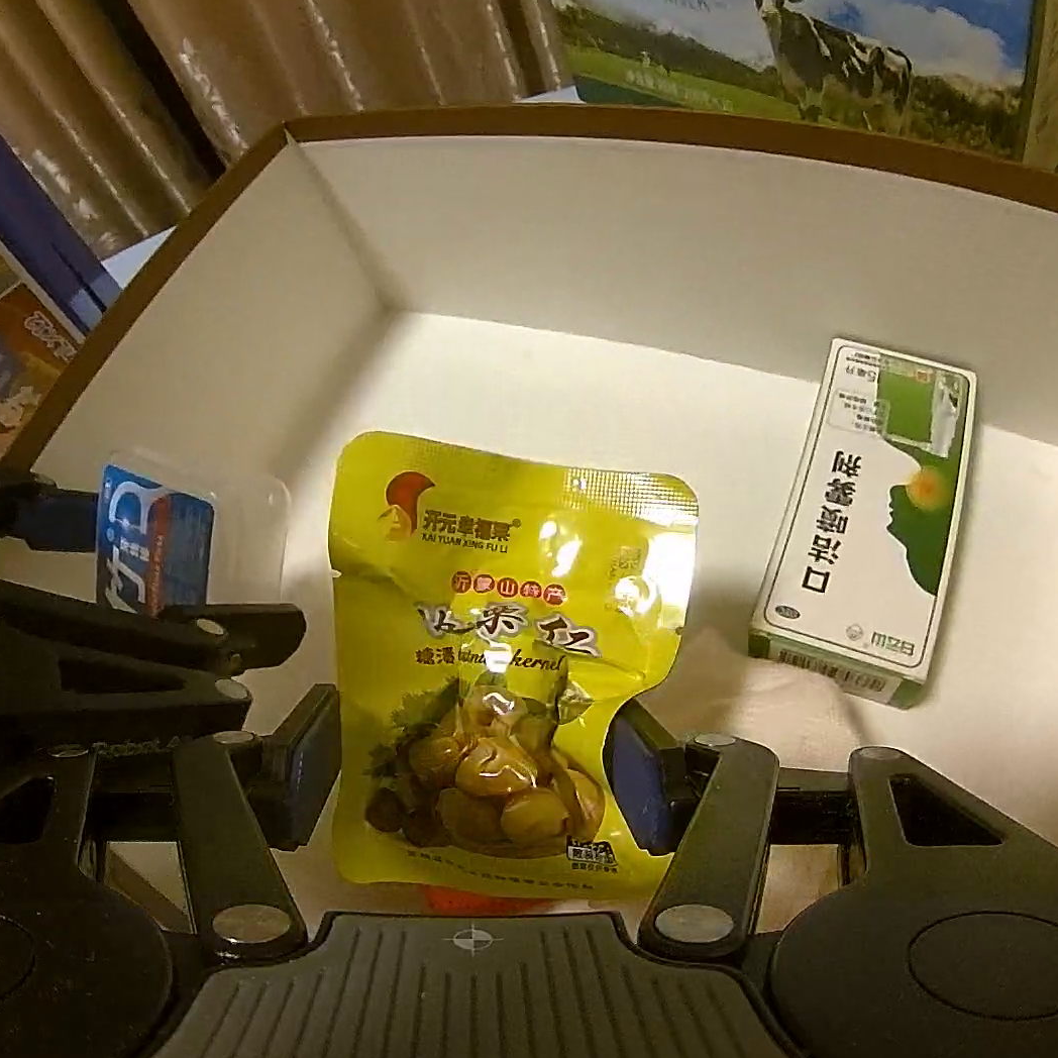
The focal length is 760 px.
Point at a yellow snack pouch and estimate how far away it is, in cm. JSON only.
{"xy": [510, 603], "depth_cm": 14.4}
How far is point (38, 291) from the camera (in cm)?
28.8
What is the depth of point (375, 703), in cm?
14.3
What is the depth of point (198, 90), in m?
1.16
